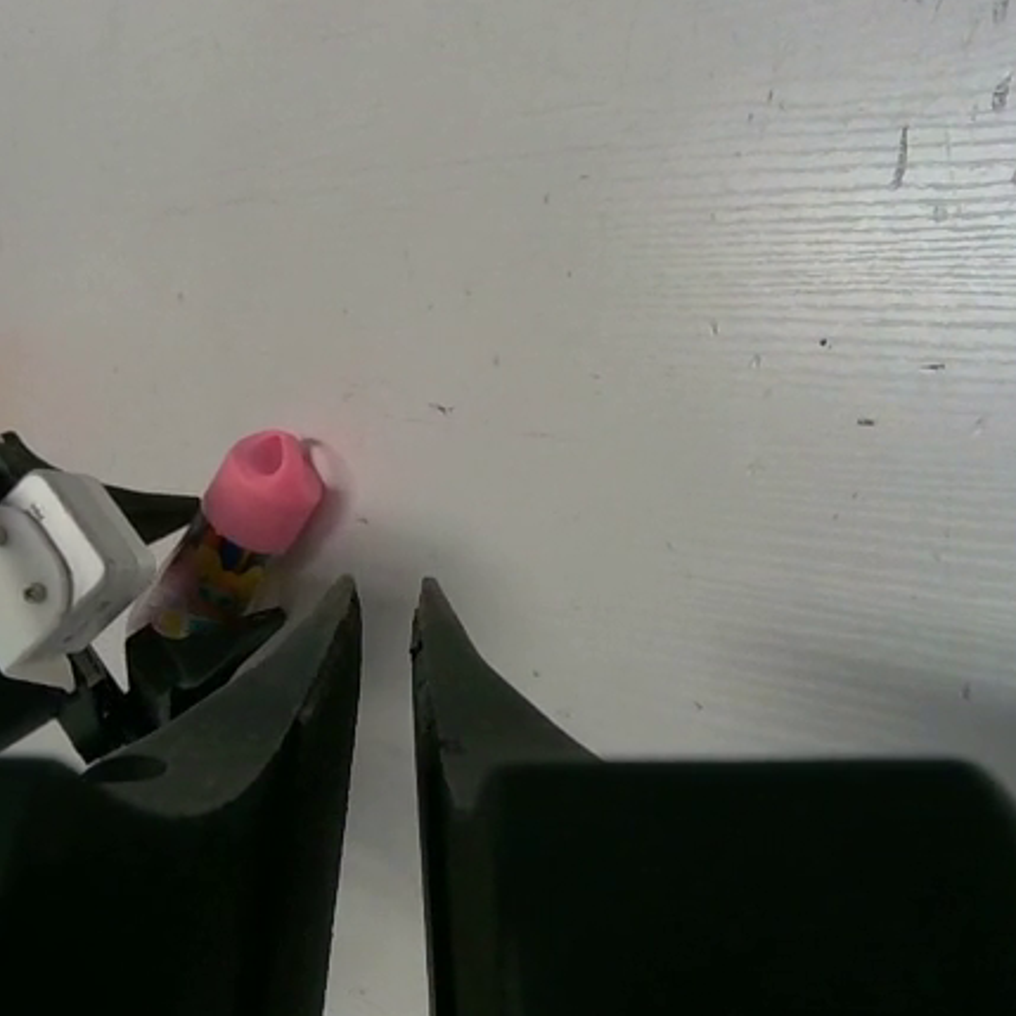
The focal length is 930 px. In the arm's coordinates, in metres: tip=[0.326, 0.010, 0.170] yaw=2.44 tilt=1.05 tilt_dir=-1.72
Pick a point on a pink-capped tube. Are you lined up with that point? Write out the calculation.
Pink-capped tube: pixel (266, 491)
Spot straight below the gripper: (773, 530)
Gap right in the picture: about -0.195 m
Gap up in the picture: about 0.004 m
Picture right, in the arm's axes = (cos(yaw), sin(yaw)) = (cos(2.44), sin(2.44)) = (-0.764, 0.645)
Picture up, in the arm's axes = (-sin(yaw), cos(yaw)) = (-0.645, -0.764)
Move = gap right * picture right + gap up * picture up = -0.195 * (-0.764, 0.645) + 0.004 * (-0.645, -0.764) = (0.146, -0.129) m
Target = tip + move = (0.326, 0.010) + (0.146, -0.129) = (0.472, -0.119) m
Length of the move = sqrt(0.146^2 + (-0.129)^2) = 0.195 m
Lined up (within 0.02 m)? 0.195 >= 0.02, so no
